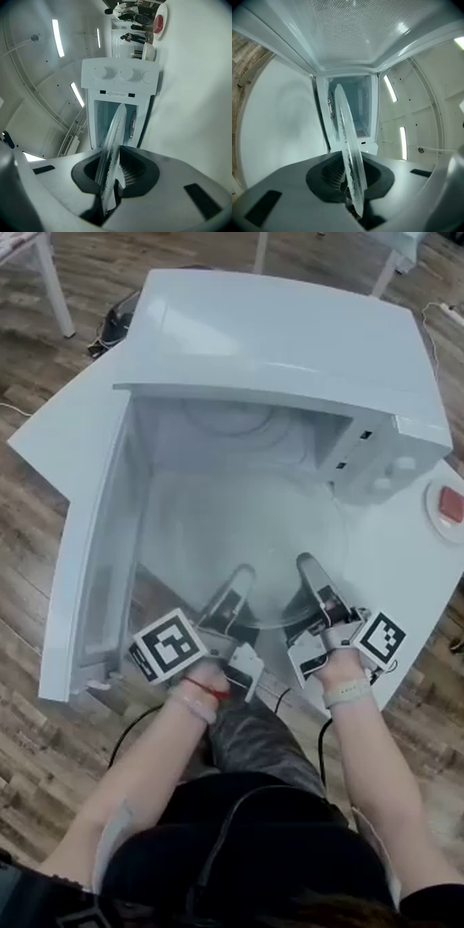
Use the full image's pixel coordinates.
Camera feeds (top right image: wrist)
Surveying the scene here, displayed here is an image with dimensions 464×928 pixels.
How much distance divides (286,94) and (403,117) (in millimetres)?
3674

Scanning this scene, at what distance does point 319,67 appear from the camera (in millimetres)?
148

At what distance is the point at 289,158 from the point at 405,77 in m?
3.601

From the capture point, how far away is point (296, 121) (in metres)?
0.131

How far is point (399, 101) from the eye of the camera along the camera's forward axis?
107.65 inches

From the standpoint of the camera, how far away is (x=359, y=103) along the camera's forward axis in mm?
488

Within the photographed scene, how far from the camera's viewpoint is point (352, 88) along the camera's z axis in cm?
47.0

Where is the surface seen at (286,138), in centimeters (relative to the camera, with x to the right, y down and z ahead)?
(-11.0, 4.0, 9.3)

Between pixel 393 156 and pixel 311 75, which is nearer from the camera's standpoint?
pixel 311 75

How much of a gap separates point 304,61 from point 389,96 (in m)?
4.124

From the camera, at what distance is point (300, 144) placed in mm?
133

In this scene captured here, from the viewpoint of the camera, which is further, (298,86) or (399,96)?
(399,96)

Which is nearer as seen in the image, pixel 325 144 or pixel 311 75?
pixel 311 75

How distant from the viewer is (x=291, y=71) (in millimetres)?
110

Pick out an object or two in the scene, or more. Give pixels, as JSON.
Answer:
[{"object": "plate", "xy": [347, 144]}]

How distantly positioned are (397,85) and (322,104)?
370.1 cm

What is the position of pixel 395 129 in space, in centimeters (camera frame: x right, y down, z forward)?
(252.0, 70.1, 314.4)

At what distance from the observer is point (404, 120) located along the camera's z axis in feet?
8.568
